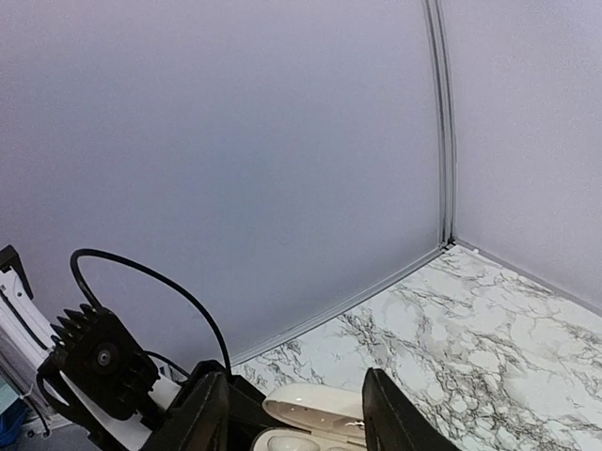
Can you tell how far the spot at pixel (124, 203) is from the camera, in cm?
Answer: The camera is 42.8 cm from the spot at pixel (124, 203).
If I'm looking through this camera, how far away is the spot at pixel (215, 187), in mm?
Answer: The spot at pixel (215, 187) sits about 488 mm away.
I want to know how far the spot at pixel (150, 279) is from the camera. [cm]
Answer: It's about 47.7 cm away.
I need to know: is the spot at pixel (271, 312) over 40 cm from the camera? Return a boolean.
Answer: true
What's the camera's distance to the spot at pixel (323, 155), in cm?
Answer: Close to 56.1 cm.
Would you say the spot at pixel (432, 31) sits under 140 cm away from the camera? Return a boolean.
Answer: true
